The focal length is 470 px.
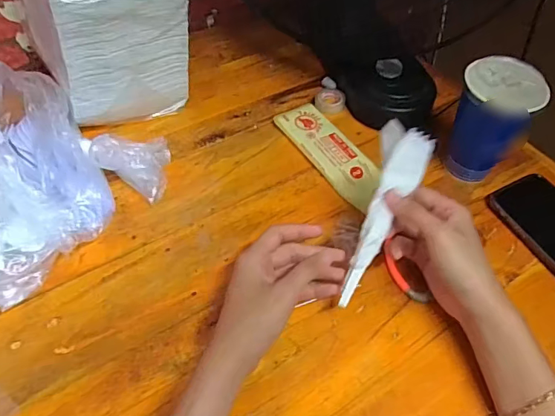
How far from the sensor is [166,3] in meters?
0.459

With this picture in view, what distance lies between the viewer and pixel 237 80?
0.597m

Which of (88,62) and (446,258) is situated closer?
(446,258)

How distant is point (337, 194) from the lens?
1.581 ft

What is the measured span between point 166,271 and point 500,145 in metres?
0.348

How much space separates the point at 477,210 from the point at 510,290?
91 millimetres

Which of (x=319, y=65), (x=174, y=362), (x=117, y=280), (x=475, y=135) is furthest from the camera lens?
(x=319, y=65)

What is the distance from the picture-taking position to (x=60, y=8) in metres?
0.413

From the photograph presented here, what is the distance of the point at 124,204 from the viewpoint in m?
0.470

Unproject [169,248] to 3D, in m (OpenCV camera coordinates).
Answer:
(-0.098, 0.037, 0.443)

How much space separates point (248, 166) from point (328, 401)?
25.2cm

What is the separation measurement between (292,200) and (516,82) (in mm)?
246

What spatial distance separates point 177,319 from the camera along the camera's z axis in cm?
40.2

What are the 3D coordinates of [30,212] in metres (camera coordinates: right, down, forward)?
(-0.215, 0.003, 0.426)

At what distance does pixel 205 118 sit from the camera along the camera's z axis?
55.2cm

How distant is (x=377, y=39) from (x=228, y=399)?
475 mm

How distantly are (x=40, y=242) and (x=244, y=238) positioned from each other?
0.175m

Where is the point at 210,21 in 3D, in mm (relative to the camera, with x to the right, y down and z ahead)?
(-94, -267, 663)

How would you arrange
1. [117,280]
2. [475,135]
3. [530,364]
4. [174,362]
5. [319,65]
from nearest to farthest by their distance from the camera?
[530,364] < [174,362] < [117,280] < [475,135] < [319,65]

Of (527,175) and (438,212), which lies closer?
(438,212)

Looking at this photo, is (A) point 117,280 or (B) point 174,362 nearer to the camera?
(B) point 174,362

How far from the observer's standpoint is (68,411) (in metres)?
0.358

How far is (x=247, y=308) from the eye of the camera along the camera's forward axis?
34.5cm
